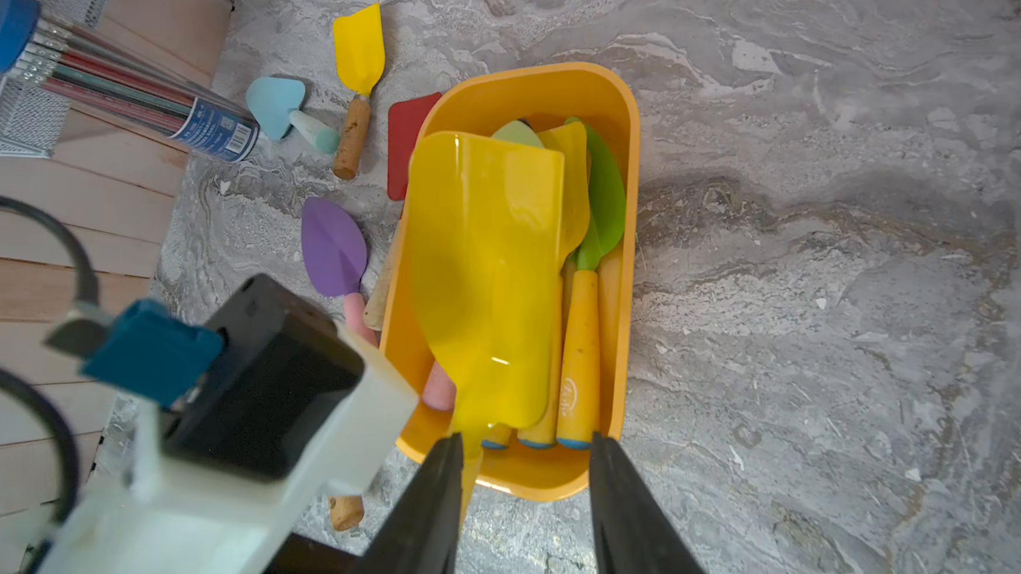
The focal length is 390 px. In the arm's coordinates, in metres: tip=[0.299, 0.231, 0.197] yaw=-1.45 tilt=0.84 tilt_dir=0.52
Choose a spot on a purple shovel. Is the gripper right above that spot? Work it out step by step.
Purple shovel: at (334, 247)
Where the gripper would land: (625, 408)
Gap right in the picture ≈ -0.288 m
Gap up in the picture ≈ 0.122 m
Picture right, in the arm's axes = (cos(yaw), sin(yaw)) = (cos(-1.45), sin(-1.45)) = (0.121, -0.993)
Picture up, in the arm's axes = (-sin(yaw), cos(yaw)) = (0.993, 0.121)
Move = gap right × picture right + gap up × picture up = -0.288 × (0.121, -0.993) + 0.122 × (0.993, 0.121) = (0.086, 0.301) m
Goal = tip + move = (0.299, 0.231) + (0.086, 0.301) = (0.385, 0.532) m
Length of the move = √(0.086² + 0.301²) = 0.313 m
Lined up (within 0.02 m)? 0.313 ≥ 0.02, so no
